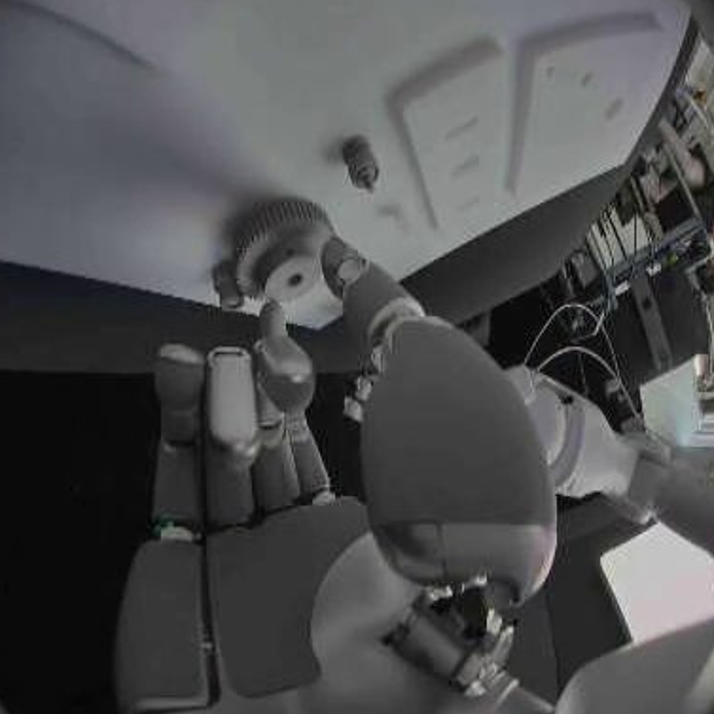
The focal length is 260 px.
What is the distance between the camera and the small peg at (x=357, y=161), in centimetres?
Approx. 10.2cm
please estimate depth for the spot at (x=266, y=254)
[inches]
Approx. 5.1in
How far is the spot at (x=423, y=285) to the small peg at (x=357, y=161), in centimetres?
Approx. 23.8cm
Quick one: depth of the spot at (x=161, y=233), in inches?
Approx. 4.0in
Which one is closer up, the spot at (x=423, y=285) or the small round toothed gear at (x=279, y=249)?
The small round toothed gear at (x=279, y=249)
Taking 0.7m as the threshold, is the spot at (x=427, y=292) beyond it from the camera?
Nope
